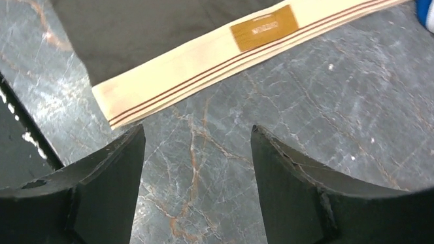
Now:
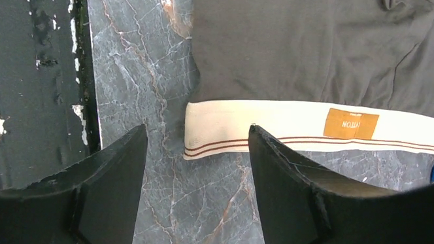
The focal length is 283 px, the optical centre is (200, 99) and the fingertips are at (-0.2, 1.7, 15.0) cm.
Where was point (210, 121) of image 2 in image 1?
[119, 93]
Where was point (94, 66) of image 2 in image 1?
[23, 103]
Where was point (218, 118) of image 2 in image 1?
[125, 87]
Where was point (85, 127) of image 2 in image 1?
[38, 146]
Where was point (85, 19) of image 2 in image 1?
[2, 78]
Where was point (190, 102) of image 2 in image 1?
[94, 88]
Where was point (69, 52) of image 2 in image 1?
[2, 103]
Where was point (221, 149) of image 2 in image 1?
[144, 110]
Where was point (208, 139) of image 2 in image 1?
[125, 107]
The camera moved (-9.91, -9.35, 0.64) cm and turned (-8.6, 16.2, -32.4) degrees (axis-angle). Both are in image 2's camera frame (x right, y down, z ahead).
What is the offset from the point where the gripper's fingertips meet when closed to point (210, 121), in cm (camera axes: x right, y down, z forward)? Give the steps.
Match in image 1: (119, 93)
Lens distortion: small
Corrected for the turn = (119, 93) rotated by (8.6, -16.2, 32.4) degrees = (55, -26)
Disparity in x = 55 − 210 = -155 px
Pixels from centre = 55 − 200 = -145 px
Depth = (focal length × move right − pixels from centre × move ahead) ÷ disparity = (283 × (-9.91) − (-145) × 0.64) ÷ (-155) = (-2804.53 − (-92.8)) ÷ (-155) = -2711.73 ÷ (-155) = 17.5 cm
Right of the camera = (x − centre x) × depth ÷ focal length = (210 − 200) × 17.5 ÷ 283 = 0.6 cm
Down from the camera = (y − centre y) × depth ÷ focal length = (121 − 99) × 17.5 ÷ 283 = 1.4 cm
From the fingertips = (right, down, depth) − fingertips = (0.6, 1.4, 17.5) − (-0.2, 1.7, 15.0) = (0.8, -0.3, 2.5) cm
Between the fingers? no
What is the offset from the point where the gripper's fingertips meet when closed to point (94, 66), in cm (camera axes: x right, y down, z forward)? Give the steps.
Match in image 1: (23, 103)
Lens distortion: small
Corrected for the turn = (23, 103) rotated by (8.6, -16.2, 32.4) degrees = (-73, -95)
Disparity in x = -73 − 94 = -167 px
Pixels from centre = -73 − 200 = -273 px
Depth = (focal length × move right − pixels from centre × move ahead) ÷ disparity = (283 × (-9.91) − (-273) × 0.64) ÷ (-167) = (-2804.53 − (-174.72)) ÷ (-167) = -2629.81 ÷ (-167) = 15.7 cm
Right of the camera = (x − centre x) × depth ÷ focal length = (94 − 200) × 15.7 ÷ 283 = -5.9 cm
Down from the camera = (y − centre y) × depth ÷ focal length = (66 − 99) × 15.7 ÷ 283 = -1.8 cm
From the fingertips = (right, down, depth) − fingertips = (-5.9, -1.8, 15.7) − (-0.2, 1.7, 15.0) = (-5.7, -3.5, 0.7) cm
Between the fingers? no
